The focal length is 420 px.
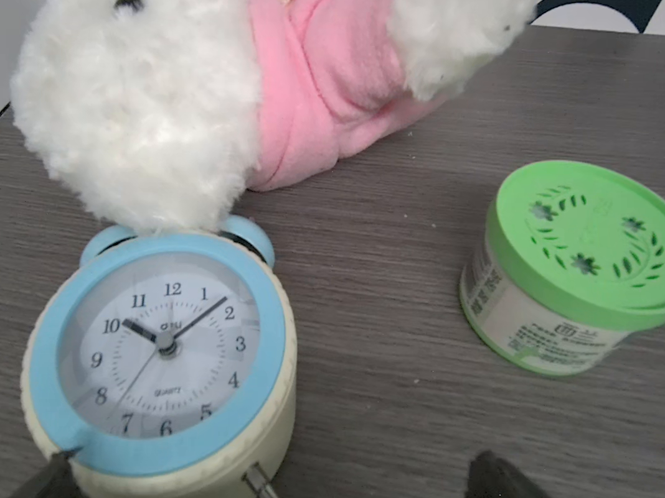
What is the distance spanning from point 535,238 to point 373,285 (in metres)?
0.069

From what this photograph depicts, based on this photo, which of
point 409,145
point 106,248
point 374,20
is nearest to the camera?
point 106,248

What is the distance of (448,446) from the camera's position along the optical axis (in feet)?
0.541

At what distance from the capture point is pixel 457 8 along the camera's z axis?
0.530 ft

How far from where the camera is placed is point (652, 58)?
0.377 m

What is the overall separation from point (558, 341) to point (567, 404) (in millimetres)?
31

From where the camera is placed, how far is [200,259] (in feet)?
0.448

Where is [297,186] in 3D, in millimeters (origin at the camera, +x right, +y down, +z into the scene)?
(-21, -33, 238)

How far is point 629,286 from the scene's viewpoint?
15.6cm

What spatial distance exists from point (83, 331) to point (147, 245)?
3.3cm

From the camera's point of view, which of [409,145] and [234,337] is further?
[409,145]

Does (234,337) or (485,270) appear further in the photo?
(485,270)

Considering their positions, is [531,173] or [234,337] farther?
[531,173]

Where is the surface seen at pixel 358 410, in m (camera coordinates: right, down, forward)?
(0.009, 0.059, 0.168)

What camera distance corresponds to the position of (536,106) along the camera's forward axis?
316 millimetres

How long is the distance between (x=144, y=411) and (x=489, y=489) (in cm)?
8.7

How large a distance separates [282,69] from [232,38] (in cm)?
2.8

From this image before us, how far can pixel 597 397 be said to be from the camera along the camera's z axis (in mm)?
185

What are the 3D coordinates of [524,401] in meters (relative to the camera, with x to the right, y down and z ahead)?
(0.074, 0.057, 0.180)

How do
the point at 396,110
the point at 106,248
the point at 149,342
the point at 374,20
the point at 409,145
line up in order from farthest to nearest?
the point at 409,145, the point at 396,110, the point at 374,20, the point at 106,248, the point at 149,342

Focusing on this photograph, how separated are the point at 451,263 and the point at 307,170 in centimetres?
8.3

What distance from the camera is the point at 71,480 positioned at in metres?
0.087

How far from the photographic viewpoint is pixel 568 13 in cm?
41.3
